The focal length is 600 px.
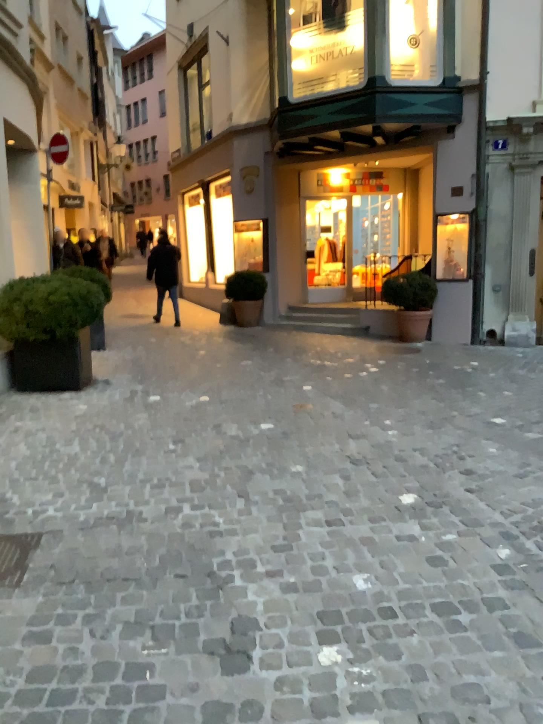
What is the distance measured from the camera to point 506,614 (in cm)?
220

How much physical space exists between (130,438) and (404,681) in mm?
2830

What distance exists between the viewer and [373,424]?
4660 mm

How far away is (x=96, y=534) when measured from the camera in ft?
9.36

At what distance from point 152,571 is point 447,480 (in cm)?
182

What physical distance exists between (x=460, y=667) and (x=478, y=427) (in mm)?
2831

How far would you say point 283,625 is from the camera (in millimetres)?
2156

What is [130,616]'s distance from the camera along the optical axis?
86.7 inches

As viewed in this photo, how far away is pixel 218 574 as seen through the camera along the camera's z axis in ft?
8.20

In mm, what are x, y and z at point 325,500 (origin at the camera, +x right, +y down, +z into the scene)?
(296, 790, 3252)

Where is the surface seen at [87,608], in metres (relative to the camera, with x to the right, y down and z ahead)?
(-0.68, 0.95, 2.26)

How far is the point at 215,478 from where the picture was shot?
3.58 meters

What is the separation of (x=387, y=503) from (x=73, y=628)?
1703 millimetres

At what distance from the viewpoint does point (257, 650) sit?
2.02 meters

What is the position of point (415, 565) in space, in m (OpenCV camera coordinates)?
(0.61, 0.89, 2.55)

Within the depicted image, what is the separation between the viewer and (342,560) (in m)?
2.61
